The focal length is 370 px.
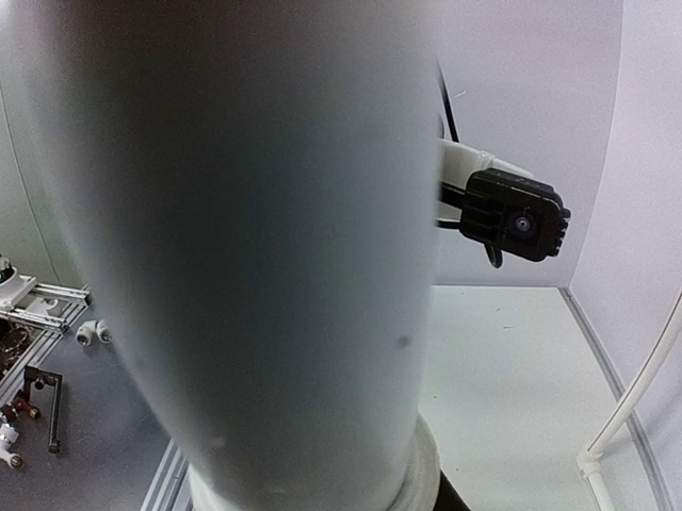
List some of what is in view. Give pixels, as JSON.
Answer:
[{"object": "pipe", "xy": [266, 266]}]

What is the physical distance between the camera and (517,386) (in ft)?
1.962

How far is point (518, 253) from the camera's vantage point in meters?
0.163

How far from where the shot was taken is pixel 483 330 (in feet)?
2.420

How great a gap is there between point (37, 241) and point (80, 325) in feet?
4.097

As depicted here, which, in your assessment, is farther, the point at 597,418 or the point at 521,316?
the point at 521,316

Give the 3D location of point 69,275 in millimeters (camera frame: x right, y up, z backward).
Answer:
(-1396, -98, -1610)

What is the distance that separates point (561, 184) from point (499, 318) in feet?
1.149

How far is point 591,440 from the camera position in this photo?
42.6 cm

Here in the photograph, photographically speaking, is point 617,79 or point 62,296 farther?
point 62,296

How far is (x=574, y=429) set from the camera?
1.629 ft

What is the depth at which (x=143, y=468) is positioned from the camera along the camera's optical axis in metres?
0.460

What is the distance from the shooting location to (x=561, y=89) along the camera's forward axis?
627 mm

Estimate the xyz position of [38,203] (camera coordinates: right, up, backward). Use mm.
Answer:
(-1451, 262, -1402)

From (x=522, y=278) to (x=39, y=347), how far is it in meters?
1.221

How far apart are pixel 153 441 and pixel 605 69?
1155 millimetres

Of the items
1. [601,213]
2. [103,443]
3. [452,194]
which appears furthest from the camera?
[601,213]

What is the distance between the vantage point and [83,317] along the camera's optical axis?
0.762 metres
